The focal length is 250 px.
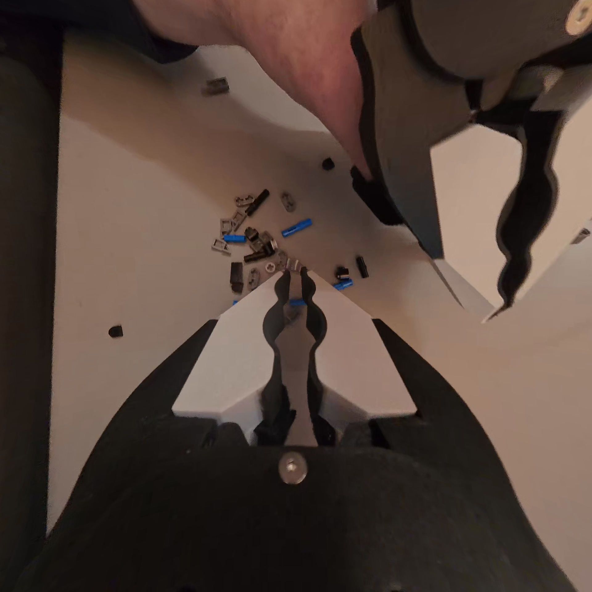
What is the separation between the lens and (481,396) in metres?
0.182

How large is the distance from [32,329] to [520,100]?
27.9 cm

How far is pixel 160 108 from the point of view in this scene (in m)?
0.193

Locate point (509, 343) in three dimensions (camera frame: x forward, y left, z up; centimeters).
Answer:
(18.6, -16.0, -3.6)

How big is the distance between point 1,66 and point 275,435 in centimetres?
31.7

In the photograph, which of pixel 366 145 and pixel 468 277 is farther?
pixel 468 277

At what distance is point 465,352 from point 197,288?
0.204m

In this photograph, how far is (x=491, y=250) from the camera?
9.2 centimetres

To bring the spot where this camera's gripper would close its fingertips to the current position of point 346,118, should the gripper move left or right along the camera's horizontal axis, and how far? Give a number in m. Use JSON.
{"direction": "right", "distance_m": 0.017}

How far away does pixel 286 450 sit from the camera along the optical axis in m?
0.052

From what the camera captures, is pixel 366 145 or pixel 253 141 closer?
pixel 366 145

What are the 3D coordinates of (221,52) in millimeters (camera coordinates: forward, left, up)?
(199, 59, 195)

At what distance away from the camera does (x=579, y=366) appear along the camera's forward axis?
18.6 centimetres

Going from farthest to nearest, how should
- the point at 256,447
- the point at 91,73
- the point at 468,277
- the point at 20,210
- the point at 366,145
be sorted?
the point at 91,73 → the point at 20,210 → the point at 468,277 → the point at 366,145 → the point at 256,447

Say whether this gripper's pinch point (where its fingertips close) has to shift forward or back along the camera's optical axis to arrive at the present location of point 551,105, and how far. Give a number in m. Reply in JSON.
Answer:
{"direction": "back", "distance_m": 0.080}

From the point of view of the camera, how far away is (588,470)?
0.179 meters

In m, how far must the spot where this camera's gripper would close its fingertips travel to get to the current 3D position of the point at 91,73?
0.229

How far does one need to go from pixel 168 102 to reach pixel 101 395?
0.224 m

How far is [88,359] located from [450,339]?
0.263 metres

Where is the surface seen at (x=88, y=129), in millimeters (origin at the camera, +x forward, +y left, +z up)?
(190, 159, 127)

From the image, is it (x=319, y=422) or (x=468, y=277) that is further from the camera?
(x=319, y=422)

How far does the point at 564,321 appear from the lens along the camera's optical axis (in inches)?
7.41

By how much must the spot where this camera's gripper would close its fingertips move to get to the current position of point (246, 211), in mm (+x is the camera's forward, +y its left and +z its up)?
(32, 37, 48)

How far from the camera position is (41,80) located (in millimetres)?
181

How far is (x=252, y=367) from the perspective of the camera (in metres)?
0.075

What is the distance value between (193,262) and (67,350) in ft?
0.349

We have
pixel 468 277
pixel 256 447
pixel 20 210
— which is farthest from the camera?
pixel 20 210
